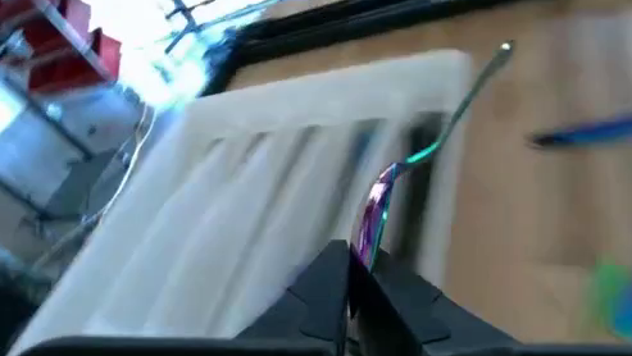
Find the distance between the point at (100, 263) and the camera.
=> 13.4 in
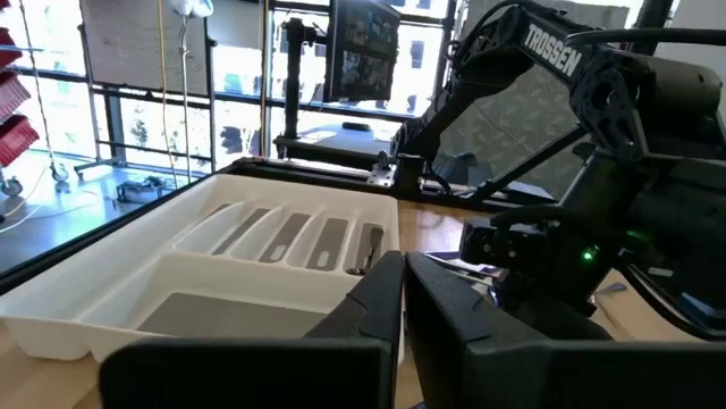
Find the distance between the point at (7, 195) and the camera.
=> 106.4 in
